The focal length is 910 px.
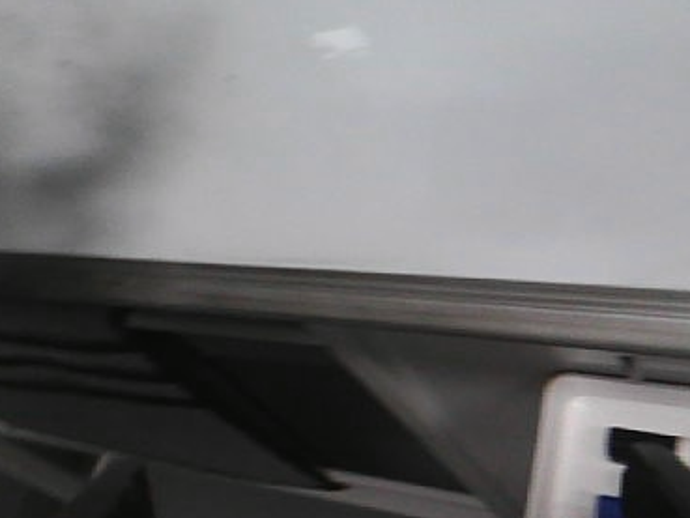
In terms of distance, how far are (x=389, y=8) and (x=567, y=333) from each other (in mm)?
110

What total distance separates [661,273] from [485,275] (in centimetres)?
5.4

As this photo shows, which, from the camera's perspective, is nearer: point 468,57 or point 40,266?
point 468,57

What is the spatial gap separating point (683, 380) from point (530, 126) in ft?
0.602

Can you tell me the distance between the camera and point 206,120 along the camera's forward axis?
0.325 meters

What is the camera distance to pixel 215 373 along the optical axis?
60.6 cm

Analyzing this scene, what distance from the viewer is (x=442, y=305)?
0.294 m

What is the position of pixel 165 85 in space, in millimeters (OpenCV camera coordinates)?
(-63, -62, 329)

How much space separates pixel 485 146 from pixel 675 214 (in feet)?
0.191

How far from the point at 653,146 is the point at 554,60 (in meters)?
0.036

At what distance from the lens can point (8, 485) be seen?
1.337m

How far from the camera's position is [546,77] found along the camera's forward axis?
9.99 inches

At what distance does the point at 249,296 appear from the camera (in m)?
0.336

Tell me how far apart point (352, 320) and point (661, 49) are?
134mm

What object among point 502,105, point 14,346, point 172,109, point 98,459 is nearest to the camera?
point 502,105

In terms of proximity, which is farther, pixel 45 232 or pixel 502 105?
pixel 45 232

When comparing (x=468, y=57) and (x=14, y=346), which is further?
(x=14, y=346)

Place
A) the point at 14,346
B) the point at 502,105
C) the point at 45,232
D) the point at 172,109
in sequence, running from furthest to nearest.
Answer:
1. the point at 14,346
2. the point at 45,232
3. the point at 172,109
4. the point at 502,105

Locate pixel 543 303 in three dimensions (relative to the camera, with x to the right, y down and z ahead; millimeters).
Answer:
(60, 14, 276)

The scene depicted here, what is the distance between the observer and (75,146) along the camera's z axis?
364 mm

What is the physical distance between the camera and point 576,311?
27.0cm

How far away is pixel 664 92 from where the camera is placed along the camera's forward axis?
0.780 ft

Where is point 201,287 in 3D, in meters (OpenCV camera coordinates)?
(-0.054, 0.011, 0.348)
